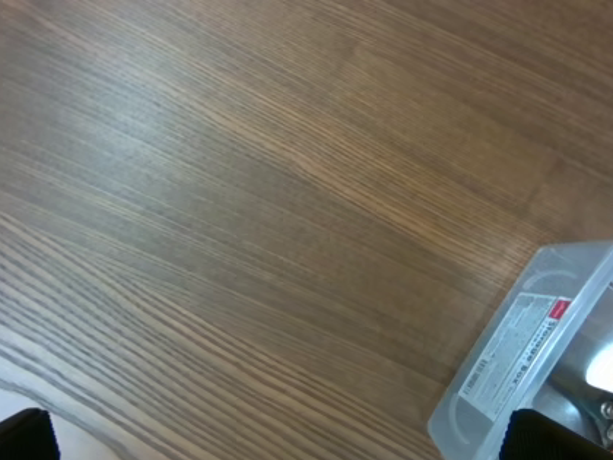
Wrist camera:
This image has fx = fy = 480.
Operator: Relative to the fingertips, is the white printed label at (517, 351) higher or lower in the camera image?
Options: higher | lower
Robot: higher
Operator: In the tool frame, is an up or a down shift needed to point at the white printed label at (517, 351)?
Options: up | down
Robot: down
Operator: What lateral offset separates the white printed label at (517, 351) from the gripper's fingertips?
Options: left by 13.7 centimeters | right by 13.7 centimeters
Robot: right by 13.7 centimeters
